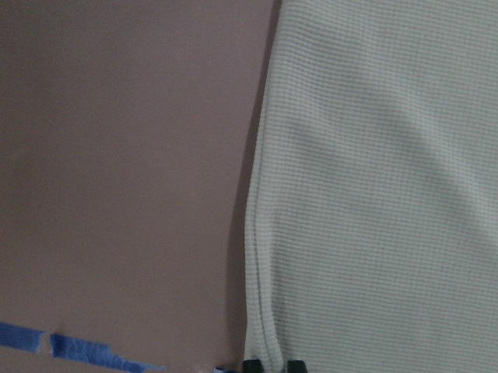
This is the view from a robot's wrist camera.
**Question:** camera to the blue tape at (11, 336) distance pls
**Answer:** Looks like 0.15 m.

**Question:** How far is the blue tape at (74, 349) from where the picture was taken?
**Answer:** Looks like 0.16 m.

